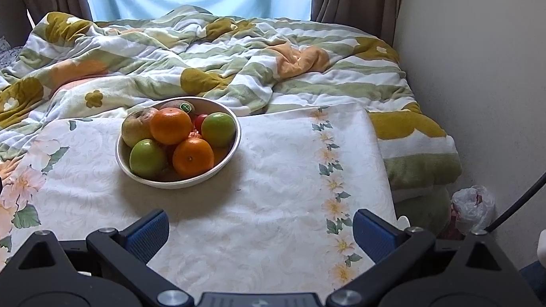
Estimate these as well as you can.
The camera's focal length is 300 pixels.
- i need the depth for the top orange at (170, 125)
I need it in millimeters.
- 389 millimeters.
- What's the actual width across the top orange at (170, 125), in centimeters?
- 5.9 centimeters.
